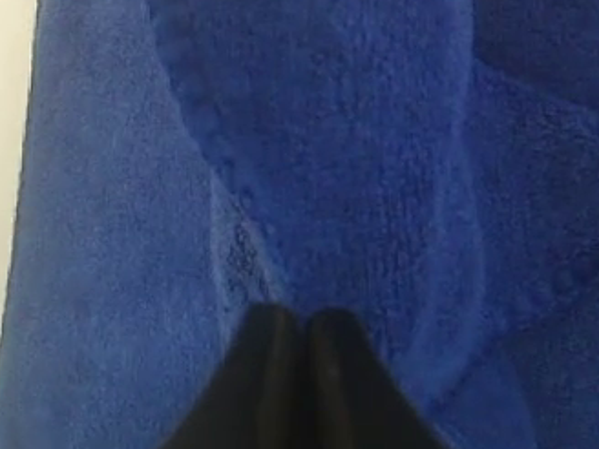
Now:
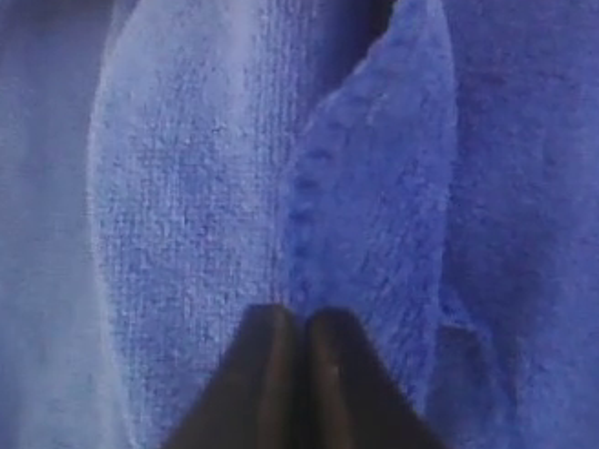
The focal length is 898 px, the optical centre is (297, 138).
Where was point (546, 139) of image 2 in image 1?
out of view
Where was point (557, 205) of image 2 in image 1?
out of view
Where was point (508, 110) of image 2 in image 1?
out of view
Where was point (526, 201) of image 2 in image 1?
out of view
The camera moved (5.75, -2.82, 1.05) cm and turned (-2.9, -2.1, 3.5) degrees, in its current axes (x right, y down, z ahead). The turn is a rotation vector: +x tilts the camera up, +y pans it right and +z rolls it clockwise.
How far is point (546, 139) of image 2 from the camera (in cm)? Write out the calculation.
Same point in image 1: out of view, so can't triangulate
Estimated depth: about 13.2 cm
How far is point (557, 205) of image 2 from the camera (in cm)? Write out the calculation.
Same point in image 1: out of view, so can't triangulate
Estimated depth: about 13.2 cm
